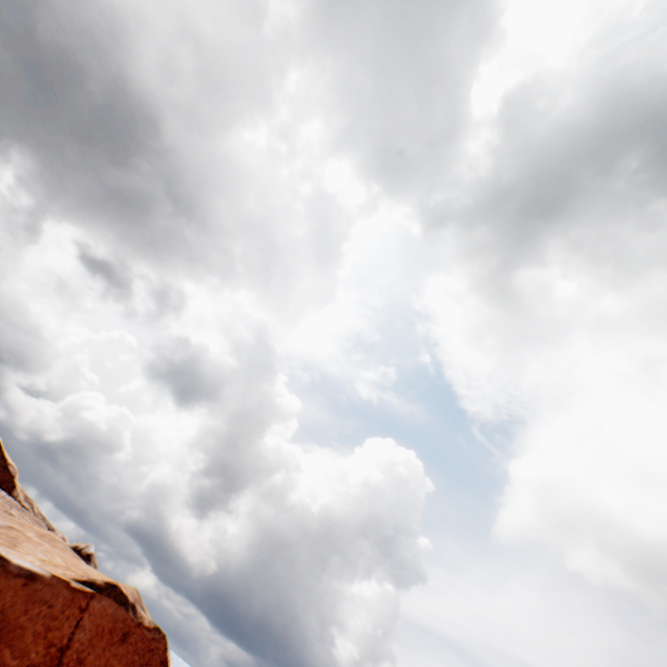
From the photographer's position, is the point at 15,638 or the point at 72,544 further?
the point at 72,544

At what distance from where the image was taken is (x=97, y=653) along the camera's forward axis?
11.2 m

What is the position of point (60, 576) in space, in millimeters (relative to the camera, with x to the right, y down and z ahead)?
(-8453, 7548, 10344)

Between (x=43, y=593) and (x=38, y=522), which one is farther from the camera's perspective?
(x=38, y=522)

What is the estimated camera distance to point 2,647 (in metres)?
9.05

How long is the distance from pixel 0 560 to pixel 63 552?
6.44 meters

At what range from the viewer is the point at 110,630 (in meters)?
11.7

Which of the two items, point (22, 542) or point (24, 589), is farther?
point (22, 542)

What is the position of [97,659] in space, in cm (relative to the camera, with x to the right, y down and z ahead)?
(-795, 1096, 1123)

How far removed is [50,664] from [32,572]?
313 centimetres

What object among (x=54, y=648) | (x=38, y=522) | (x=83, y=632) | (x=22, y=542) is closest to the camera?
(x=54, y=648)

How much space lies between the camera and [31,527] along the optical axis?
14.1m

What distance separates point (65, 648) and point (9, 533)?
4.40m

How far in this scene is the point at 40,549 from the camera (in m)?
12.2

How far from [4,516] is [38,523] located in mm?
24752

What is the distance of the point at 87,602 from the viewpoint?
1091 cm

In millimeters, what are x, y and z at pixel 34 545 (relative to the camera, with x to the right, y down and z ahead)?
(-11003, 7815, 12289)

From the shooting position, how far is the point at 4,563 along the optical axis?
29.6 feet

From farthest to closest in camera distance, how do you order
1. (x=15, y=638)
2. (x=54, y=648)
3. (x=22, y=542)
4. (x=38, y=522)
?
(x=38, y=522) > (x=22, y=542) > (x=54, y=648) > (x=15, y=638)

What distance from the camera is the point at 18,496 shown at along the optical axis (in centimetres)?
4506

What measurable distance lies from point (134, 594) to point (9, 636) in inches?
198

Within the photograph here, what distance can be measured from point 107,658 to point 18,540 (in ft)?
16.9

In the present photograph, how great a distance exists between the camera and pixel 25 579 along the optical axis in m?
9.38
